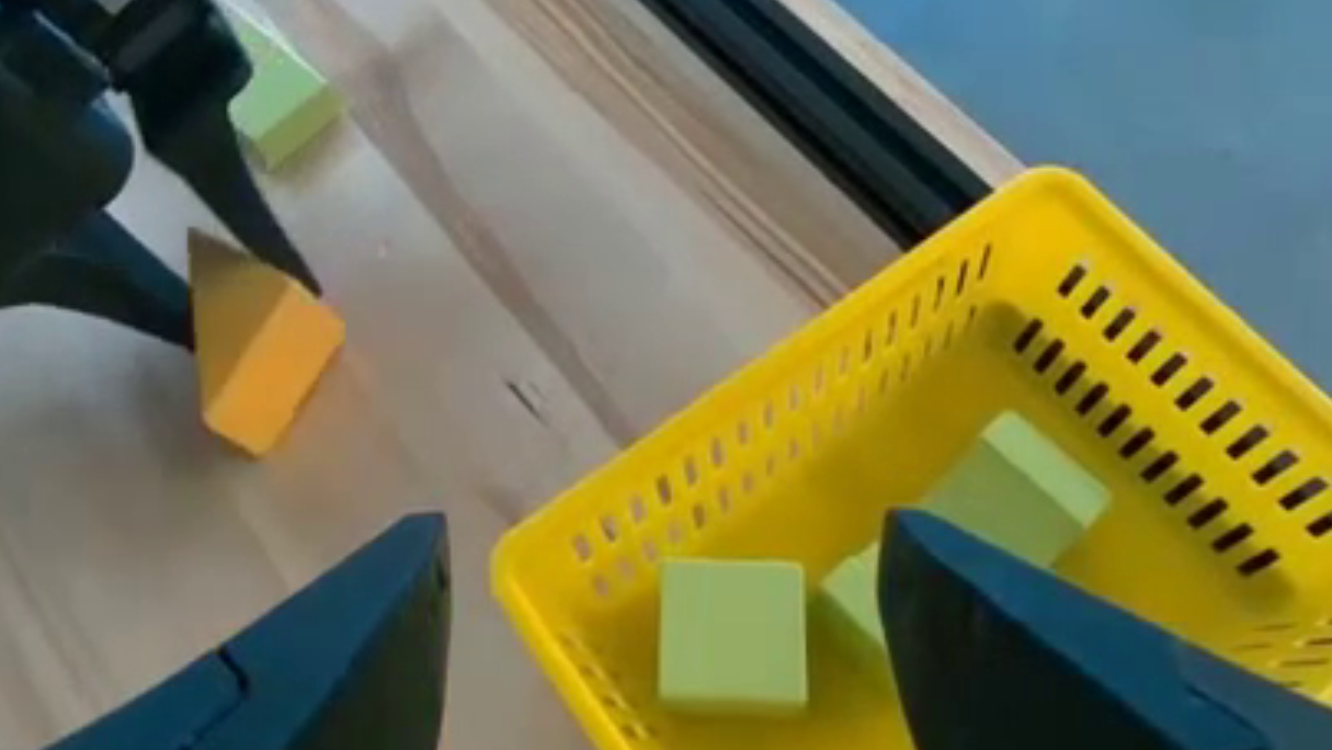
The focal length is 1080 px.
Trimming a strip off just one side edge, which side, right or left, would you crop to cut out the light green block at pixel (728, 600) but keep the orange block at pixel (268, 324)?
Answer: right
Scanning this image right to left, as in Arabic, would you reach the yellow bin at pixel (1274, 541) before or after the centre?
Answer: before
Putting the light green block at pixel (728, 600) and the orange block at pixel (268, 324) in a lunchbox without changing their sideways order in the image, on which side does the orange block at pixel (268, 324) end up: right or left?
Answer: left
